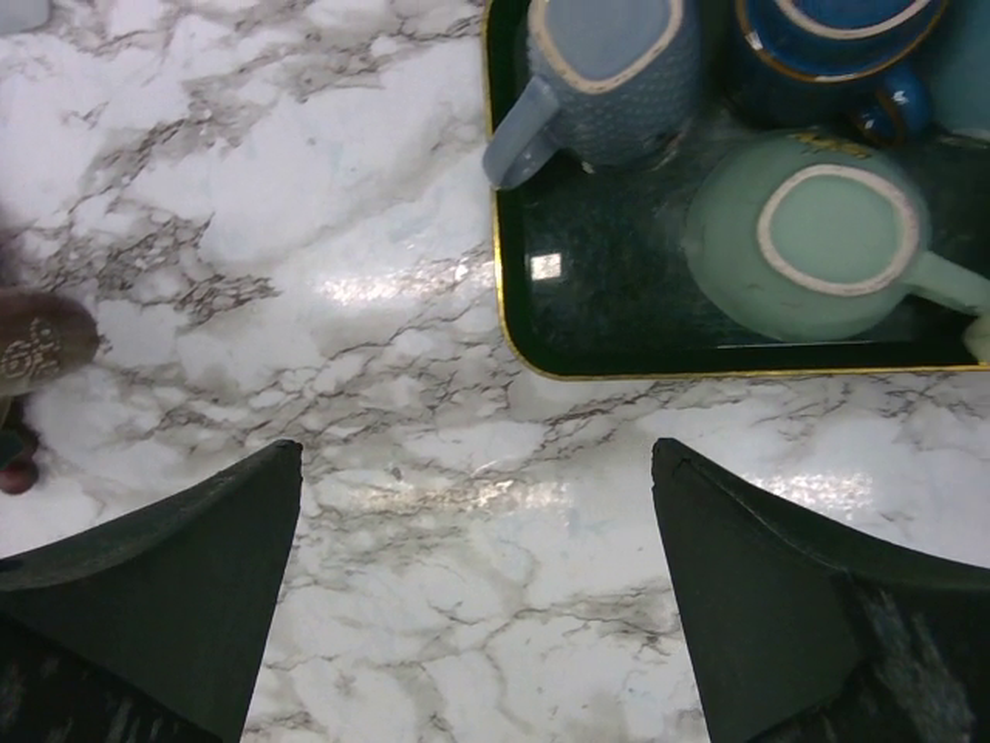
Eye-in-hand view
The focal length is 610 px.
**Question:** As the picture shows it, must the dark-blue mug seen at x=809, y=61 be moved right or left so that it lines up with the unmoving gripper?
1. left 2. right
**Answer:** 1.

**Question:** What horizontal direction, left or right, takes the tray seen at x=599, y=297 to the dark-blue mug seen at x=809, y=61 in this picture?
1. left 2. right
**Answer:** 2.

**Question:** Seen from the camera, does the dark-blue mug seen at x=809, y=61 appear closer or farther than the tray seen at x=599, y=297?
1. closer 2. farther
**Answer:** 1.

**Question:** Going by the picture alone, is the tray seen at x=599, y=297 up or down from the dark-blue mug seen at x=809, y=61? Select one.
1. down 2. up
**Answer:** 1.

